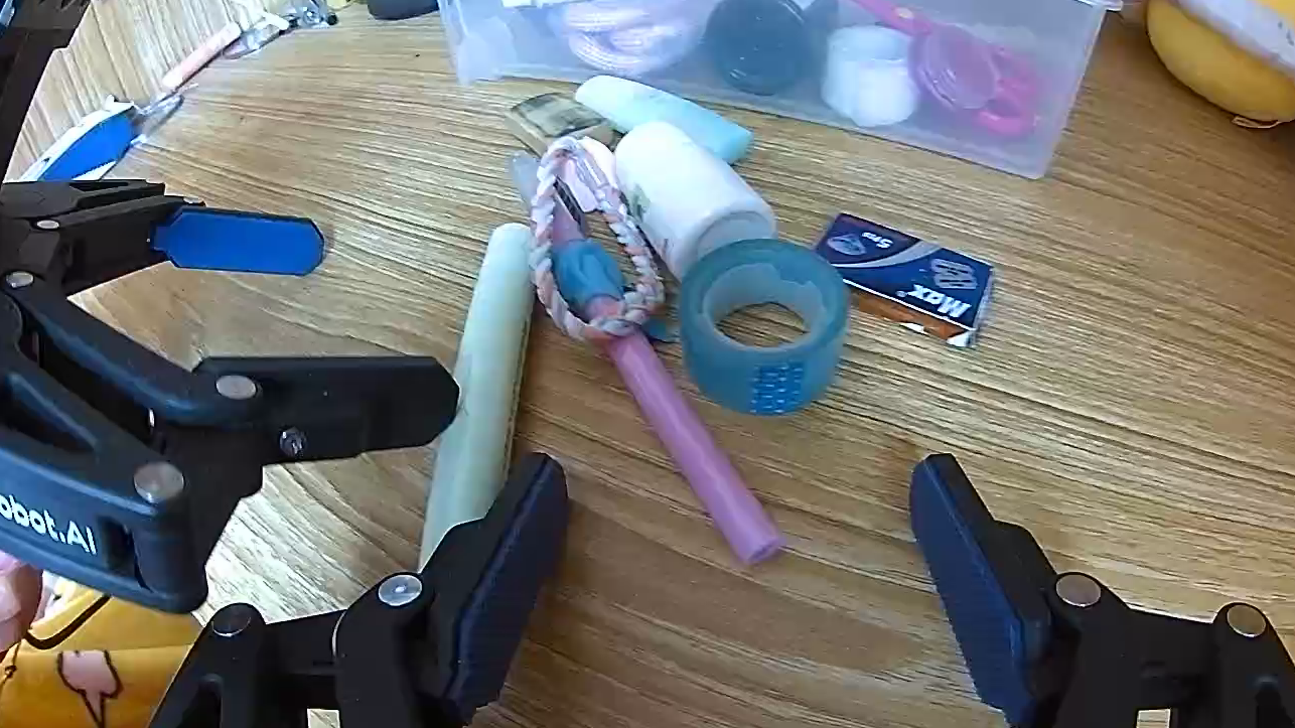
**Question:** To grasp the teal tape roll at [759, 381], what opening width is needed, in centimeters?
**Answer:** 3.6 cm or so.

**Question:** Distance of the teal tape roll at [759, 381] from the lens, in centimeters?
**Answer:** 13.0 cm, roughly.

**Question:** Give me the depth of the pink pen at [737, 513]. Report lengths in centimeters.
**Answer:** 11.3 cm or so.

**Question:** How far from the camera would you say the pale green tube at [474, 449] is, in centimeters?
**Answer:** 11.7 cm from the camera.

